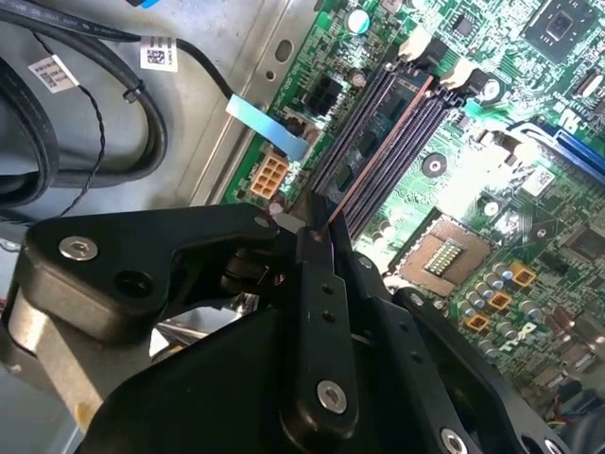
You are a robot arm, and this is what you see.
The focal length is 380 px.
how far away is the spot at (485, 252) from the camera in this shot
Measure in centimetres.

Estimated at 20.0 centimetres.

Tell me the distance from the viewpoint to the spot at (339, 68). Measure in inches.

Looks like 6.0 inches.

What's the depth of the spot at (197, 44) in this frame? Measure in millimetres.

I'd say 159 millimetres.

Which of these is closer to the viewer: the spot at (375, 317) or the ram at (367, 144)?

The spot at (375, 317), by the look of it.

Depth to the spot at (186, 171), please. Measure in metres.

Maybe 0.186 metres.

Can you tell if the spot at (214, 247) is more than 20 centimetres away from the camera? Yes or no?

No

